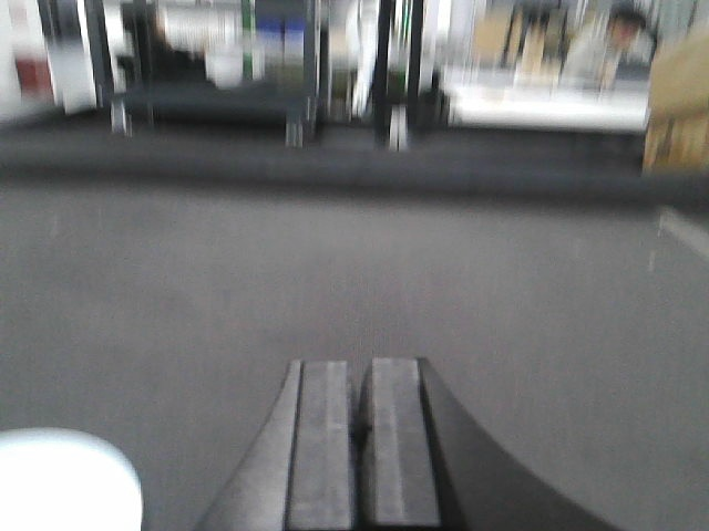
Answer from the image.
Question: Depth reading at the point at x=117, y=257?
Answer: 74 centimeters.

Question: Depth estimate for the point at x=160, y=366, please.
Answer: 53 centimeters.

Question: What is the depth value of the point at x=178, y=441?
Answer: 44 centimeters.

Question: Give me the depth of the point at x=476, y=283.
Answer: 74 centimeters.

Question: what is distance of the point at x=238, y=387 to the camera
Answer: 51 centimeters.

